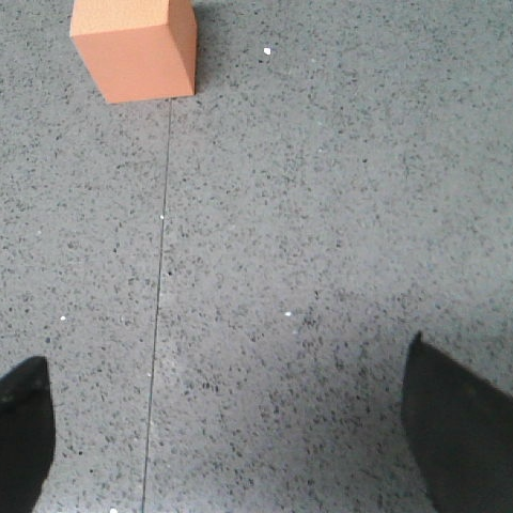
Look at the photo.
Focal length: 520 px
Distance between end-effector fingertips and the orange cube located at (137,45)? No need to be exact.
25 cm, roughly.
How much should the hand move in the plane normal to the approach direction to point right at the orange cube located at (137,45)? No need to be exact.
You'd move 5 cm left and 7 cm up.
